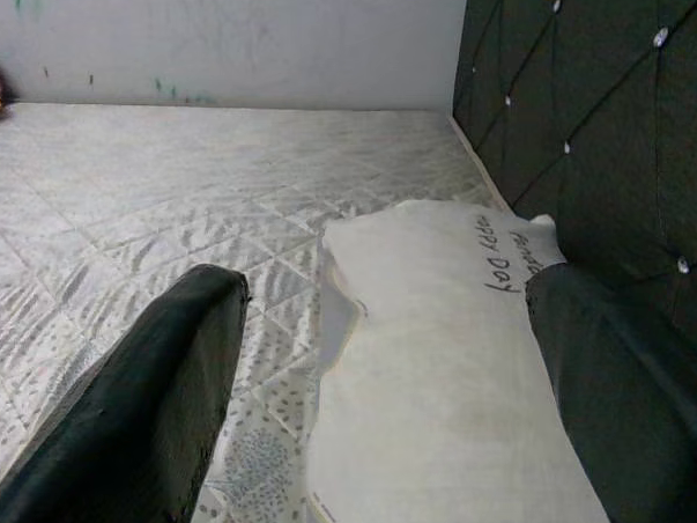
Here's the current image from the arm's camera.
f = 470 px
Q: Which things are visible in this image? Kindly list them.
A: Pillow, mattress, headboard, wall, gripper fingers
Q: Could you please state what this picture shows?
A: The picture shows a robot gripper's view of a white pillow resting on a patterned mattress next to a dark padded headboard.
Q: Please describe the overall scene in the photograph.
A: A white pillow with handwriting on it lies on a light-coloured quilted mattress, beside a dark tufted headboard with shiny buttons. A pale wall with some marks on it stands at the far side of the mattress. Two dark gripper fingers extend into the view from the left and right.
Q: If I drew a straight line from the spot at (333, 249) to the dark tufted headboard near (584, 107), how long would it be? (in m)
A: Around 0.392 m.
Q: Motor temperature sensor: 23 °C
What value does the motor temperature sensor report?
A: The motor temperature sensor reports 23 °C.
